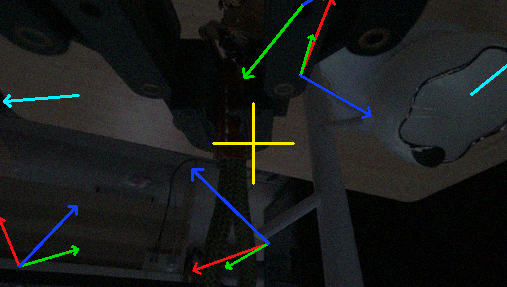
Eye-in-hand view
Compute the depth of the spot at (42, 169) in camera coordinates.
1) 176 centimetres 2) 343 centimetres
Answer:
1) 176 centimetres
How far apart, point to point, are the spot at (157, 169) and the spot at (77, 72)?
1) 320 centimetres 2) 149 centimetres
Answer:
2) 149 centimetres
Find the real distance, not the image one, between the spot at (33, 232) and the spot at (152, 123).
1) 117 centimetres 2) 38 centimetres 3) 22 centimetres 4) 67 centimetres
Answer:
1) 117 centimetres
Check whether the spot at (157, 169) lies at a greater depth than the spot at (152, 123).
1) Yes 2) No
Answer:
1) Yes
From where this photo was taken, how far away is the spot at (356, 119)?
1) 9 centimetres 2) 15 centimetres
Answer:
2) 15 centimetres
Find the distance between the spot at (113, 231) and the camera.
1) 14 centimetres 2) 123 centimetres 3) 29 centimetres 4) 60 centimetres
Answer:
2) 123 centimetres
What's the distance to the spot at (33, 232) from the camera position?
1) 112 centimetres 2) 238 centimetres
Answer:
1) 112 centimetres
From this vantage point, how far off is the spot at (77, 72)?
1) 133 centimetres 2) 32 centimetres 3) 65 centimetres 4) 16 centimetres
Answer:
2) 32 centimetres
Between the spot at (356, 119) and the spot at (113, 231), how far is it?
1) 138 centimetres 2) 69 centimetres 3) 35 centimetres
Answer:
1) 138 centimetres
